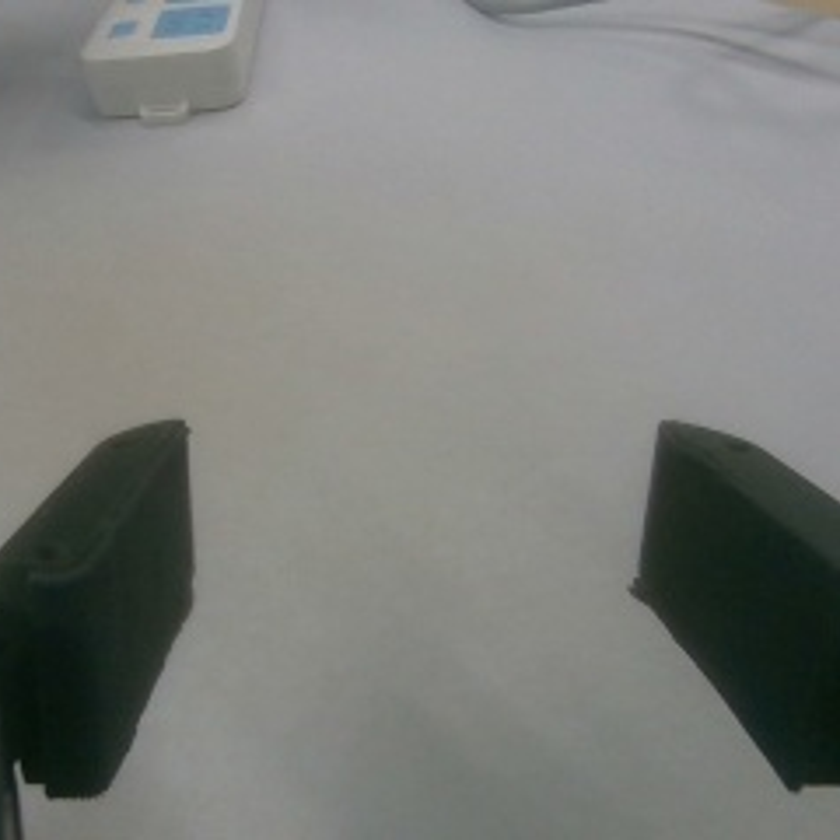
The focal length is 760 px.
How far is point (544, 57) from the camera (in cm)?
36.1
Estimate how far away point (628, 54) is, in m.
0.357
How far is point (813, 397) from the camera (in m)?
0.217
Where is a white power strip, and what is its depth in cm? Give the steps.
Position in the image: (169, 47)
Edges: (82, 61), (250, 61)
Apparent size = 250 − 82 = 168 px
True size ≈ 7.5 cm
Depth = focal length × true size ÷ apparent size = 760 × 7.5 ÷ 168 = 33.9 cm
